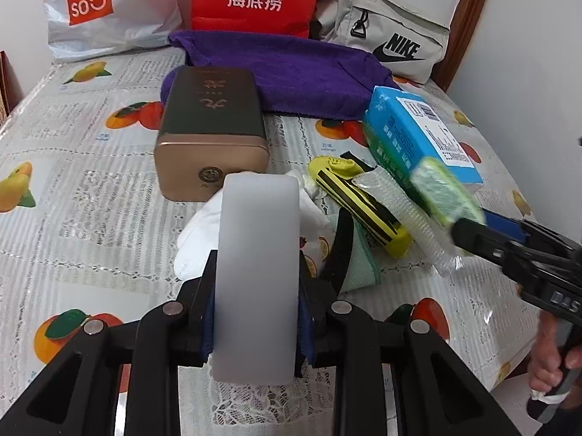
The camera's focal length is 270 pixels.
<question>In the real world, how wide is the white sponge block?</question>
<answer>I'd say 2.9 centimeters.</answer>
